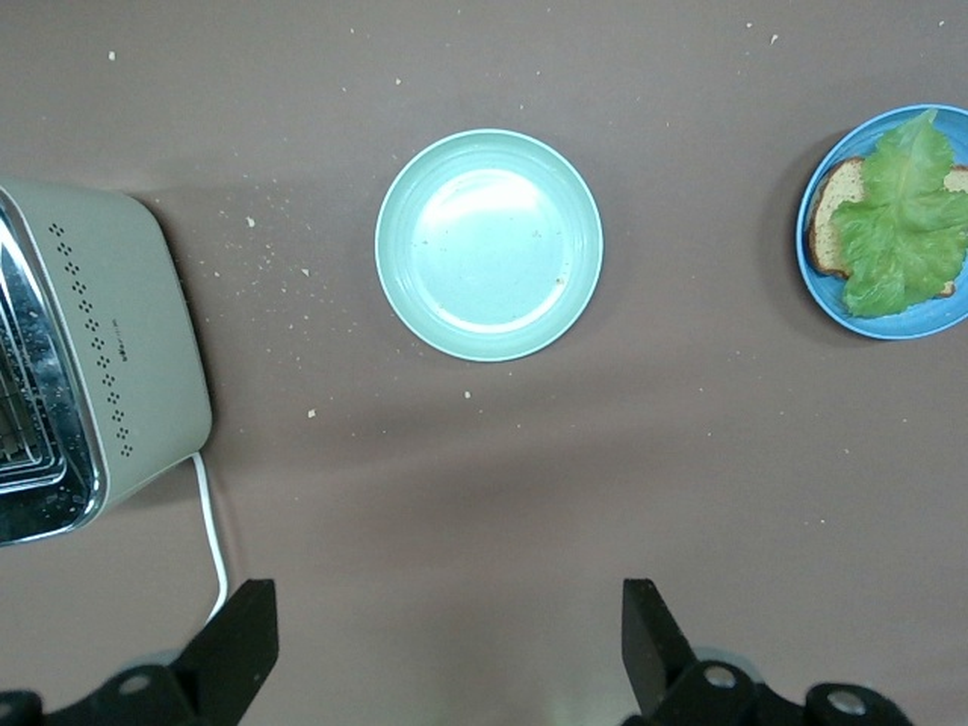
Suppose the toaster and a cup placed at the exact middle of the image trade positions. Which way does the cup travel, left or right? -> left
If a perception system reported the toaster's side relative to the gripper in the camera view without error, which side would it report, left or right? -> left
